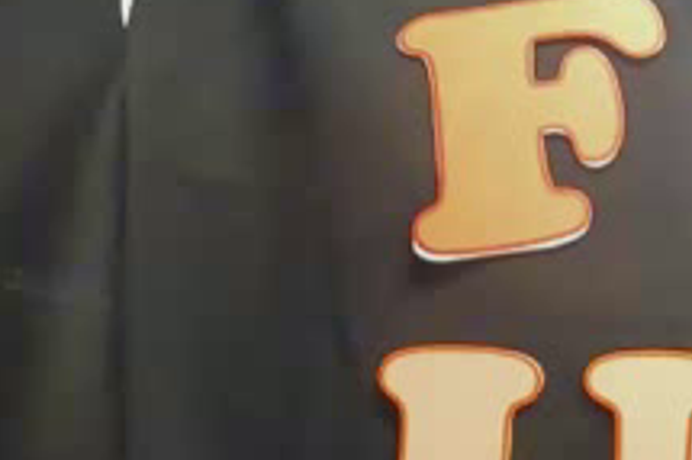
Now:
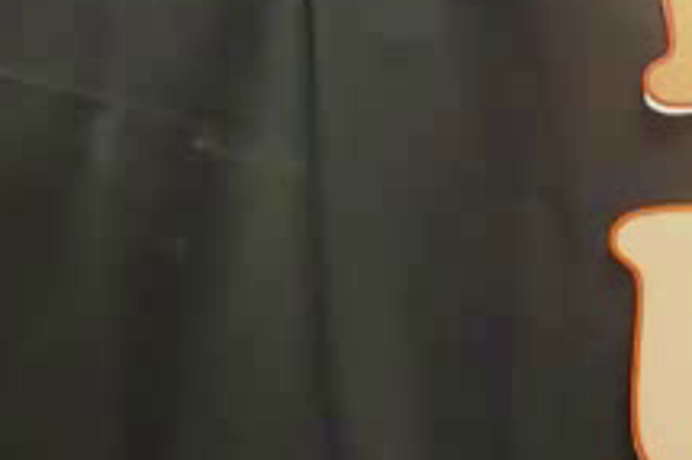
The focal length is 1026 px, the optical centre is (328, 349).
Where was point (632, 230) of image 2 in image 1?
[397, 367]
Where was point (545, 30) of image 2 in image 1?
[333, 176]
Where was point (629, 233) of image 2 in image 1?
[394, 370]
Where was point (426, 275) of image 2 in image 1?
[221, 397]
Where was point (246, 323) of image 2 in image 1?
[51, 441]
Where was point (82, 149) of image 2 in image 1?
out of view
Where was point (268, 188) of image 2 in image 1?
[78, 317]
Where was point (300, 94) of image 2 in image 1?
[116, 228]
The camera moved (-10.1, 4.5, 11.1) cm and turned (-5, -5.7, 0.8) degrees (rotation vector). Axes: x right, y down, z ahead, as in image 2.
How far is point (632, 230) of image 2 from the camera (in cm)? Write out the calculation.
In image 1: (397, 367)
Lens distortion: too large to triangulate
Estimated depth ≈ 88.0 cm
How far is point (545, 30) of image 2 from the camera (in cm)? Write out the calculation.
In image 1: (333, 176)
Lens distortion: too large to triangulate
Estimated depth ≈ 94.0 cm
